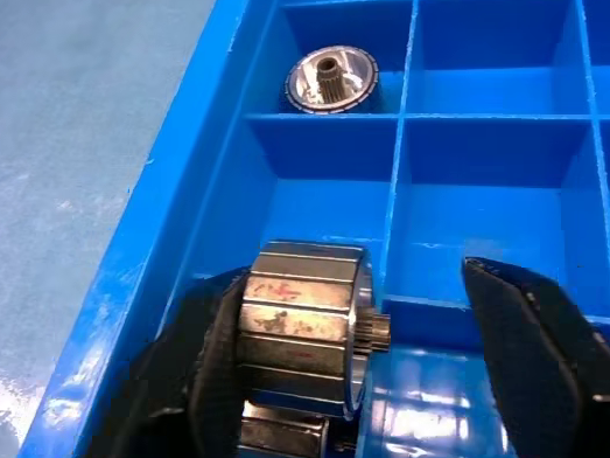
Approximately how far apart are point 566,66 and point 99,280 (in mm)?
153

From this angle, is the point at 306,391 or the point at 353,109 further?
the point at 353,109

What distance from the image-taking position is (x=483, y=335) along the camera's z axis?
3.93 inches

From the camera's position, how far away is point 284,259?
0.098 m

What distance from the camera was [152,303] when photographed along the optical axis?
104 mm

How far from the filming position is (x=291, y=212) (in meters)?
0.161

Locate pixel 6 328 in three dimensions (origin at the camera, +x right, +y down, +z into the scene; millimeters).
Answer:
(-111, 37, 173)

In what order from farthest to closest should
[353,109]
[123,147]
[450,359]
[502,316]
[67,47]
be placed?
[67,47]
[123,147]
[353,109]
[450,359]
[502,316]

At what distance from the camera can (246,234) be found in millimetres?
146

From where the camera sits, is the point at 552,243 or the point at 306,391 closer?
the point at 306,391

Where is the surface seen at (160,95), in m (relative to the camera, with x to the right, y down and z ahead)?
(-0.068, -0.063, 0.215)

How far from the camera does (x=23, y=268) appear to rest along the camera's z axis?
0.184 metres

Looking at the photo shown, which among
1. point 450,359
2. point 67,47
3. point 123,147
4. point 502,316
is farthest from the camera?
point 67,47

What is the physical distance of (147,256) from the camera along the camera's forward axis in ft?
0.340

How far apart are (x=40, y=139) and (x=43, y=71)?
51mm

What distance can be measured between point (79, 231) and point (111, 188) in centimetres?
2.2

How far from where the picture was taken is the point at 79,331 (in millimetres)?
98

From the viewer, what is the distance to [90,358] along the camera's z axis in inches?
3.72

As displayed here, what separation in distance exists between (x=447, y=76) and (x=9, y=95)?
0.727ft

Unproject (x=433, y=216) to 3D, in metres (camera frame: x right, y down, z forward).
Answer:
(0.042, -0.004, 0.150)

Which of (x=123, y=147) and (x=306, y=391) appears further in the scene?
(x=123, y=147)

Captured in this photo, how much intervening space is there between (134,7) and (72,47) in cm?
4.1
